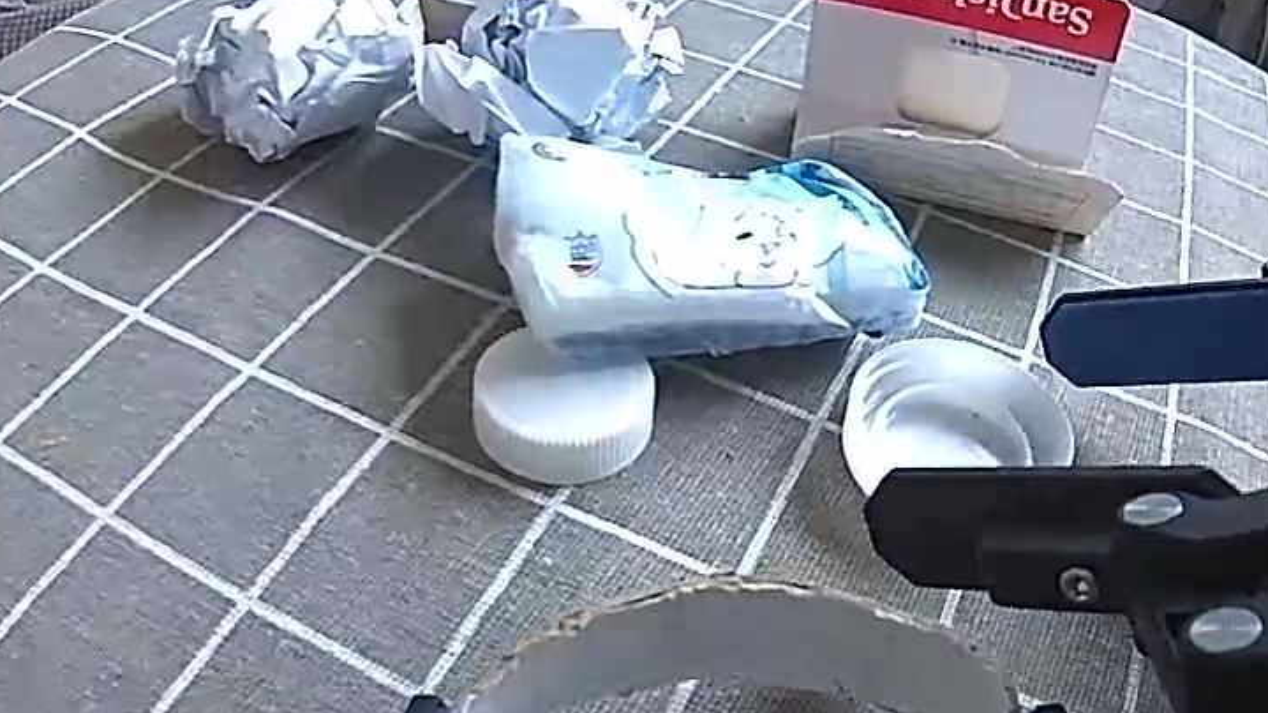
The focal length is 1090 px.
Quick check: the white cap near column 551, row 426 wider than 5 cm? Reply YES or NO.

NO

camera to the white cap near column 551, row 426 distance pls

roughly 17.3 cm

